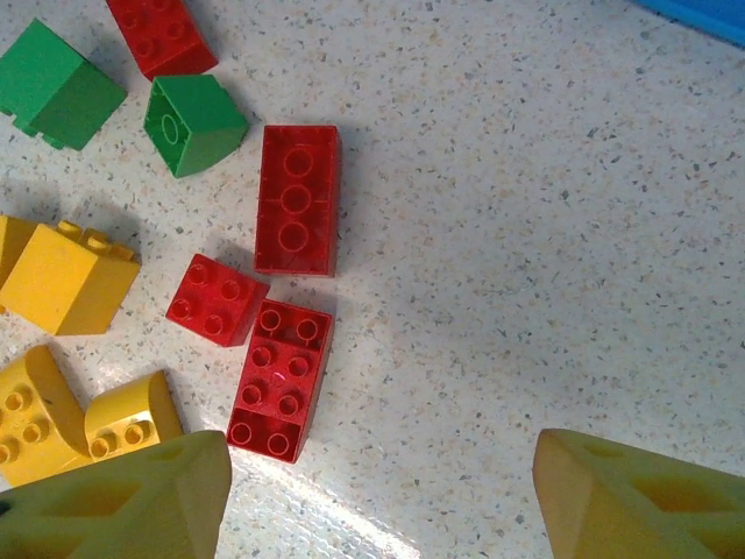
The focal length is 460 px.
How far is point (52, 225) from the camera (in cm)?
22.6
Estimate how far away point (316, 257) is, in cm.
19.2
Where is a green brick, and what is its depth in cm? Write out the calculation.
Pixel: (61, 98)
Endpoints: (21, 129), (80, 56)
Apparent size = √((80 − 21)² + (129 − 56)²) = 94 px
Physical size ≈ 4.2 cm
Depth = focal length × physical size ÷ apparent size = 460 × 4.2 ÷ 94 = 20.6 cm
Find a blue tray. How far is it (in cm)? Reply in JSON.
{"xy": [719, 18], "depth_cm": 18.0}
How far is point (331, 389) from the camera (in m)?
0.207
